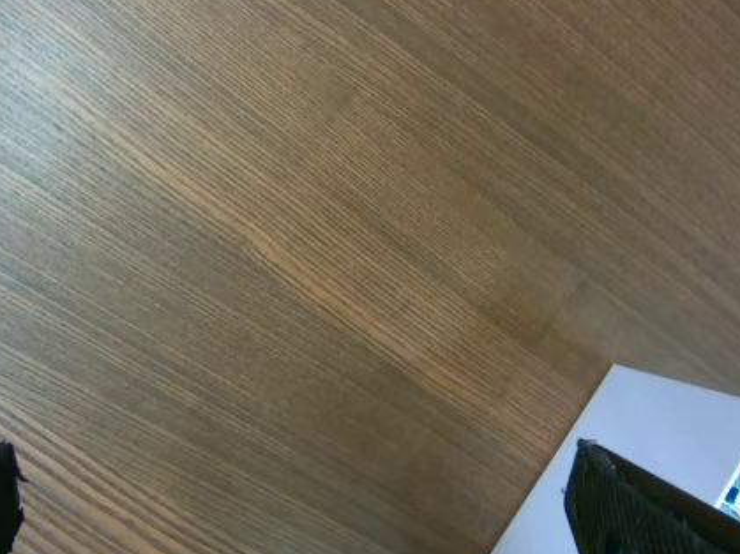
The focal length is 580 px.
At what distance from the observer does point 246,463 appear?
10.98 inches

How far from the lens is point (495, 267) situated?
1.045 ft

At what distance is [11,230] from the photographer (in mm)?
239

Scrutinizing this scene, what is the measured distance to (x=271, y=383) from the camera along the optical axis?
28.1cm

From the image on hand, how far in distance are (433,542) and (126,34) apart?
0.30 meters

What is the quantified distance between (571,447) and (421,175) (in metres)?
0.17

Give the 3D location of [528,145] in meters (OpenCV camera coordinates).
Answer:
(0.085, -0.071, 0.322)

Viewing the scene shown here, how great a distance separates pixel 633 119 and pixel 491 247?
114 millimetres

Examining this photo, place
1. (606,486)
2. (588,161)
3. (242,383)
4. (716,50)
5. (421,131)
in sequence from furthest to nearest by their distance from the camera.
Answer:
1. (716,50)
2. (588,161)
3. (421,131)
4. (242,383)
5. (606,486)

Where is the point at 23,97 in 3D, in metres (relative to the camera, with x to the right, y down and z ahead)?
(-0.155, -0.081, 0.238)

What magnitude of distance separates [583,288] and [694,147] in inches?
4.33

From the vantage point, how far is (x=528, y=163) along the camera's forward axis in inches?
12.69

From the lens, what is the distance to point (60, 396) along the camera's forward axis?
0.25 metres

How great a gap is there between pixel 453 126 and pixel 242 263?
5.18 inches

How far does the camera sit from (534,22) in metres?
0.32

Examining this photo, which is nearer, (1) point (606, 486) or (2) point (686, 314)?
(1) point (606, 486)

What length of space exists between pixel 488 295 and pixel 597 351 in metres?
0.08

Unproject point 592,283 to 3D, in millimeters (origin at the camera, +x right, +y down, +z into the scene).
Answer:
(123, 3, 339)

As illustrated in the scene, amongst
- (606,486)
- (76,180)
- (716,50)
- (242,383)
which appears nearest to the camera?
(606,486)

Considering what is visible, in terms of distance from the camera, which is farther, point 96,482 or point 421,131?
point 421,131

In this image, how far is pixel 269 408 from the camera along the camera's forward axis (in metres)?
0.28

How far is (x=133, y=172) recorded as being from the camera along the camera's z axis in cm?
25.5

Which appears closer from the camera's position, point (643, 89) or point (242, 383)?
point (242, 383)
